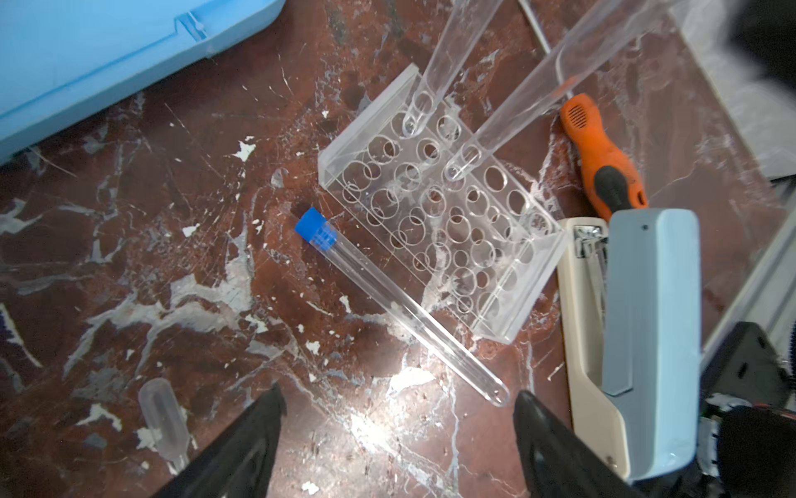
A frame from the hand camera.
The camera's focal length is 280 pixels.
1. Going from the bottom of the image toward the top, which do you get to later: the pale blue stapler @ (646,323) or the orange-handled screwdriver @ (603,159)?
the orange-handled screwdriver
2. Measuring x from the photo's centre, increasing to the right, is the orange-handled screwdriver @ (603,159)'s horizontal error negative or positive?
positive
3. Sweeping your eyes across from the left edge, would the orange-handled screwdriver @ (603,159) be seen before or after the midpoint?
after
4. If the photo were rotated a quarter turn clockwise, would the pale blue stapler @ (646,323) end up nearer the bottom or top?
bottom
